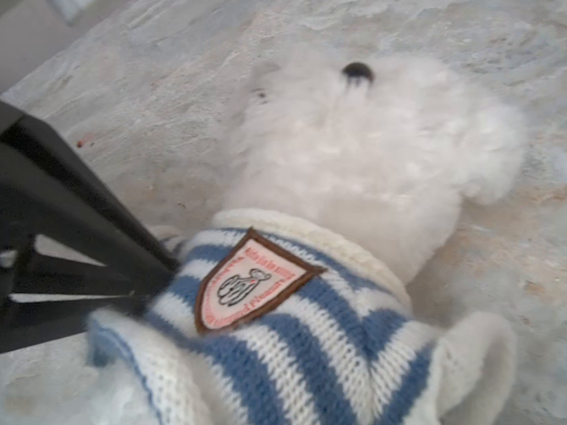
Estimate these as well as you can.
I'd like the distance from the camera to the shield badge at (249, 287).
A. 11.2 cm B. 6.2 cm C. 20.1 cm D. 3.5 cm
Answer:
A
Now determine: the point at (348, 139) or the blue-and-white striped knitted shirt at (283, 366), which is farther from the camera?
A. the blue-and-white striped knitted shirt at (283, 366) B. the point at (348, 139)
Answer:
B
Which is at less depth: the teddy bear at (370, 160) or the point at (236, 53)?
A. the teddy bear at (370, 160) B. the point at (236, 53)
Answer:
A
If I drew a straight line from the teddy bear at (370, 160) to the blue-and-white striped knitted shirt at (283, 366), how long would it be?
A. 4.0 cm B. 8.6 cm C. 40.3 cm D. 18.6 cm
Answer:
B
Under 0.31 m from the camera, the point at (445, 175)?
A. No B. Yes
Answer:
B
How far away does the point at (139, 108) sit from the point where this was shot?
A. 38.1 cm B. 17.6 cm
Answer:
A
